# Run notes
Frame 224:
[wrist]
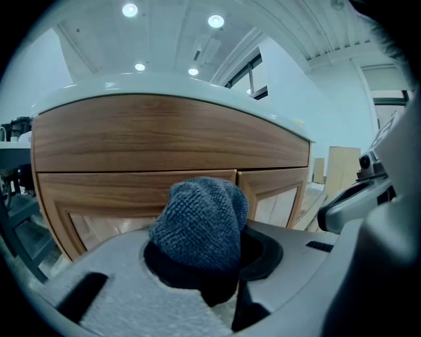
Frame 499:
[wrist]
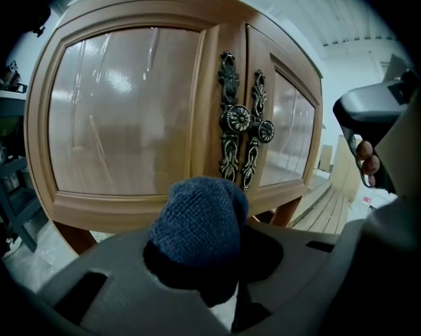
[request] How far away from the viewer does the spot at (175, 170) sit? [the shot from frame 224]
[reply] About 3.6 inches.
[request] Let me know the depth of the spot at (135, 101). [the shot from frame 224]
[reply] Somewhere near 2.7 inches.
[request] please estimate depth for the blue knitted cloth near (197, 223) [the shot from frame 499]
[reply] Approximately 2.7 inches.
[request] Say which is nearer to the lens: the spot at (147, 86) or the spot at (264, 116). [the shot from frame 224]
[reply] the spot at (147, 86)
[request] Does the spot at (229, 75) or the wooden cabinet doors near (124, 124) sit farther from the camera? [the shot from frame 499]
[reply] The wooden cabinet doors near (124, 124), it's more distant.
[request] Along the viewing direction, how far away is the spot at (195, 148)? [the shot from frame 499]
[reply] The depth is 3.5 inches.
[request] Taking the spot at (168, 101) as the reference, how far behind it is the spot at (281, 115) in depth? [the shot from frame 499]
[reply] I'd say 1.8 inches.
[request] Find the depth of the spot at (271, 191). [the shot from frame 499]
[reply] I'd say 6.1 inches.
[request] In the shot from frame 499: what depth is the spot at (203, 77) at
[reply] Its depth is about 2.7 inches.
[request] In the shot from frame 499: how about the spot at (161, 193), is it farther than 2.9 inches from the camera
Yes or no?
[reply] Yes
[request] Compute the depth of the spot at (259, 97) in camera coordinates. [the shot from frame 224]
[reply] I'd say 111.2 inches.
